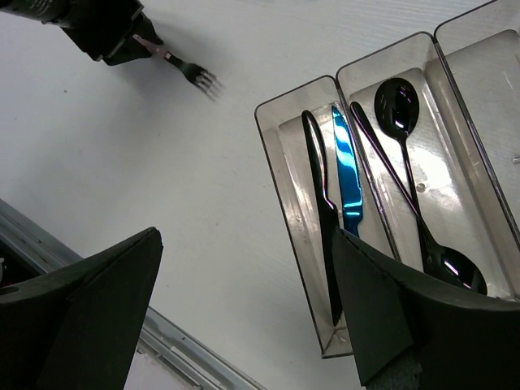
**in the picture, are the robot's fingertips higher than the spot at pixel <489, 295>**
yes

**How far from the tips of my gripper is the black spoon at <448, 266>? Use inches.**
8.5 in

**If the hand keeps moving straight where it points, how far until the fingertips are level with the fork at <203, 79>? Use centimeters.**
28.0 cm

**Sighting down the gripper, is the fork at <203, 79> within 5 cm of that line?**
no

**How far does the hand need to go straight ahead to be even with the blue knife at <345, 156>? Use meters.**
0.154 m

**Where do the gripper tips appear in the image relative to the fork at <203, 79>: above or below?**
below

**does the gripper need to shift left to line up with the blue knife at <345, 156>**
no

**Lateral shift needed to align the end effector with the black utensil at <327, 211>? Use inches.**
right: 2.9 in

